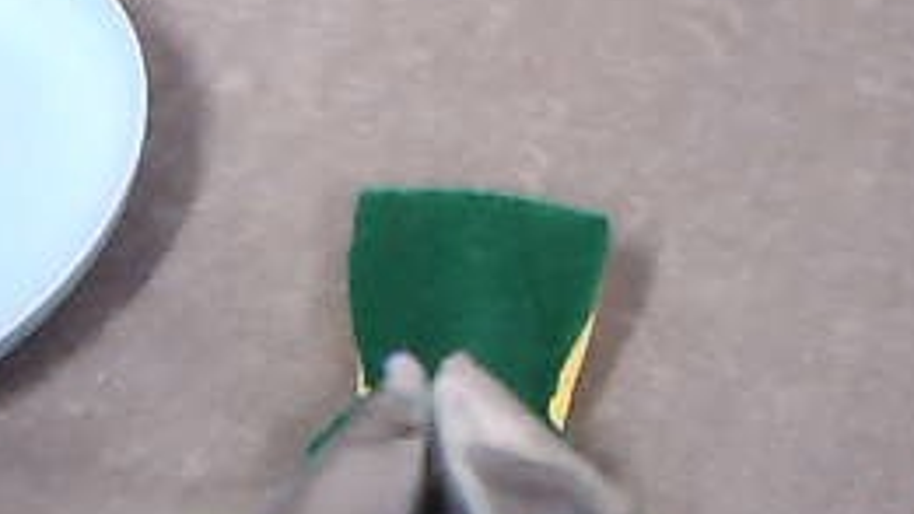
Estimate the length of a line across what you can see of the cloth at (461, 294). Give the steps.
Physical size ≈ 6.3 cm
Endpoints: (349, 271), (592, 321)
Apparent size = √((592 − 349)² + (321 − 271)²) = 248 px
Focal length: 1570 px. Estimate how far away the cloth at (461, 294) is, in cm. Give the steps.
Depth = focal length × physical size / apparent size = 1570 × 6.3 / 248 = 39.9 cm
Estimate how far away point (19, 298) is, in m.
0.430
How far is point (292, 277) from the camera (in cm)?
44.2
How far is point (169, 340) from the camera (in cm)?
43.1
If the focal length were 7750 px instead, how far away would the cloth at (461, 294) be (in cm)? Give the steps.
Depth = focal length × physical size / apparent size = 7750 × 6.3 / 248 = 196.9 cm
